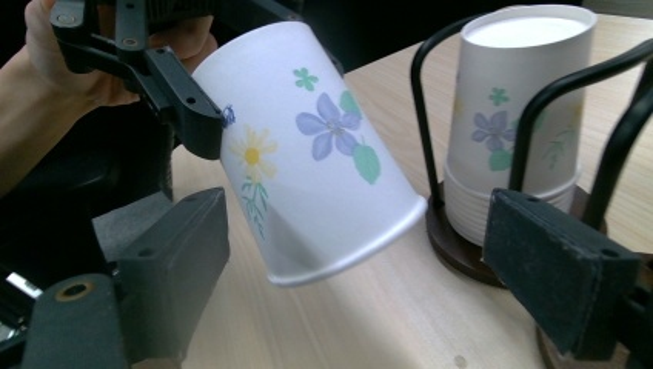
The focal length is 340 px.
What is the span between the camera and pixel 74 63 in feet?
0.429

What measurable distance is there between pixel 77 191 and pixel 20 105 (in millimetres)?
127

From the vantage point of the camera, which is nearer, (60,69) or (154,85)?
(154,85)

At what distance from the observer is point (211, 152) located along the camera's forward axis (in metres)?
0.123

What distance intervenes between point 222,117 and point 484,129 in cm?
12.4

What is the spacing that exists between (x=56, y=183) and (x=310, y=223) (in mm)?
364

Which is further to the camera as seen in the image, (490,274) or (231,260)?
(231,260)

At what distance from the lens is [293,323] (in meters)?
0.216

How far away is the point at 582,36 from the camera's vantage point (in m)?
0.136

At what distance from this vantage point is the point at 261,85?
0.370ft

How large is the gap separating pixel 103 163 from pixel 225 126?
32.5 cm

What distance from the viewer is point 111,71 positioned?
5.05 inches

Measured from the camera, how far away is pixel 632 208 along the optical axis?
21.7 cm

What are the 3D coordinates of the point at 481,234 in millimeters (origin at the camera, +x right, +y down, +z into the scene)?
(95, 30, 203)

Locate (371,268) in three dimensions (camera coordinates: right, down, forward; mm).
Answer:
(33, 58, 234)

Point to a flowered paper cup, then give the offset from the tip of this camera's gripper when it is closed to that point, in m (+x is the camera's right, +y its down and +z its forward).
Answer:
(319,146), offset (-0.011, -0.021, -0.001)

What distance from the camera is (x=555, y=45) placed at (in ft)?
0.438

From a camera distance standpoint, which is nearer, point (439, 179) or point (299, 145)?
point (299, 145)
